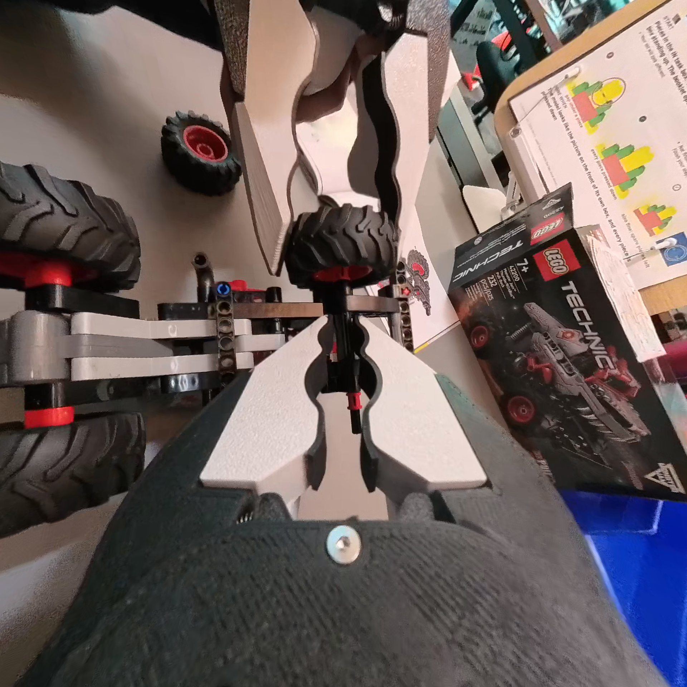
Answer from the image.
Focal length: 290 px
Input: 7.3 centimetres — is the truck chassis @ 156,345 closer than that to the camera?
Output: No
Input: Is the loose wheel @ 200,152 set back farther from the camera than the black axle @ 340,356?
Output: Yes
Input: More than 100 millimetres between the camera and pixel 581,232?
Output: Yes
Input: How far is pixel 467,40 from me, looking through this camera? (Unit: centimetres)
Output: Around 200.6 centimetres
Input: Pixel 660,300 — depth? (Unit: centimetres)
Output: Around 32.4 centimetres
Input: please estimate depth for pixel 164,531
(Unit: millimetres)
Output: Around 55 millimetres
